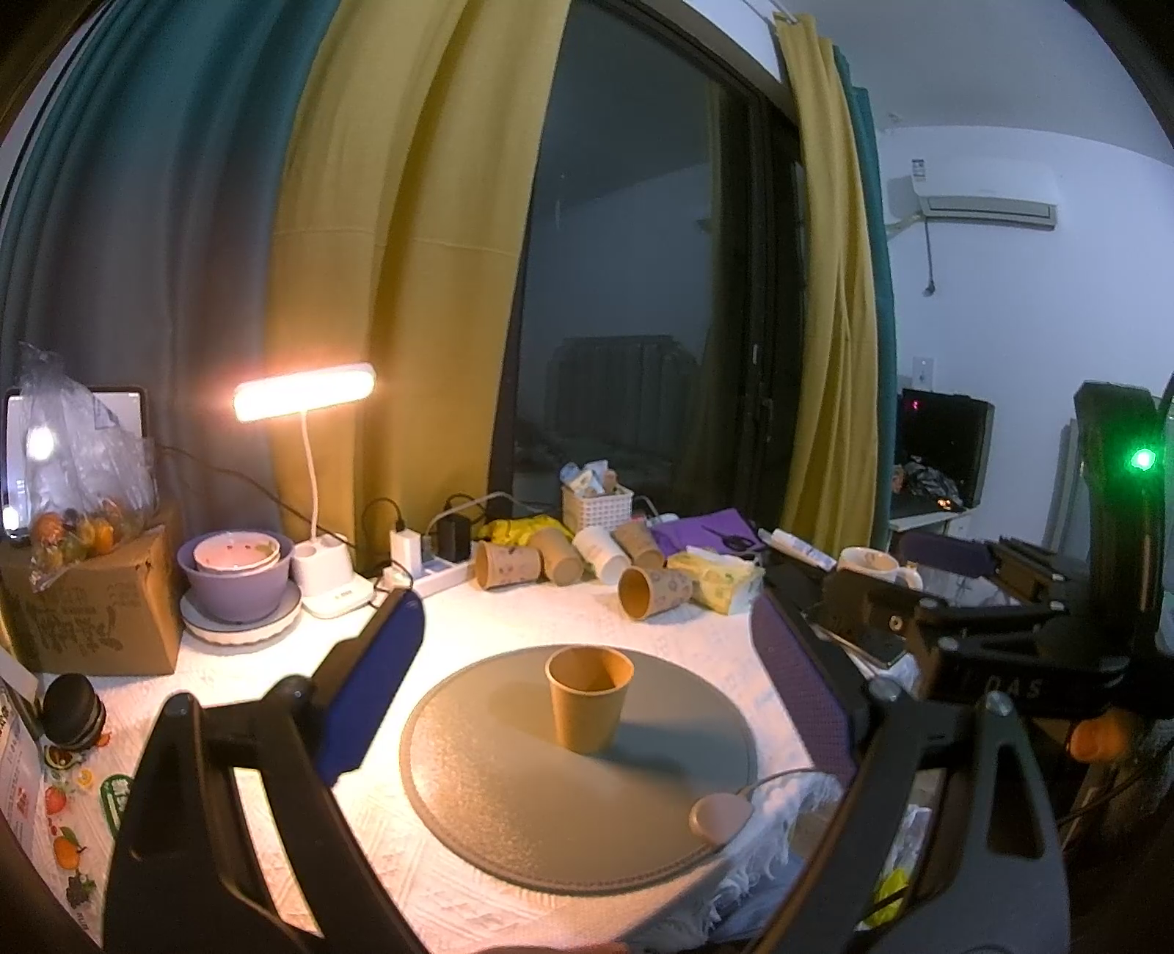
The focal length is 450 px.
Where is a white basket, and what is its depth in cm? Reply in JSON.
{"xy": [605, 511], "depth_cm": 75.0}
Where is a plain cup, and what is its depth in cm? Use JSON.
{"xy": [633, 534], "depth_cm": 73.1}
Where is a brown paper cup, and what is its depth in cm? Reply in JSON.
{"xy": [588, 680], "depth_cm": 36.9}
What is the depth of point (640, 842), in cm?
23.8
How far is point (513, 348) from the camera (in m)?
0.75
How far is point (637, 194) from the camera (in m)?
0.98
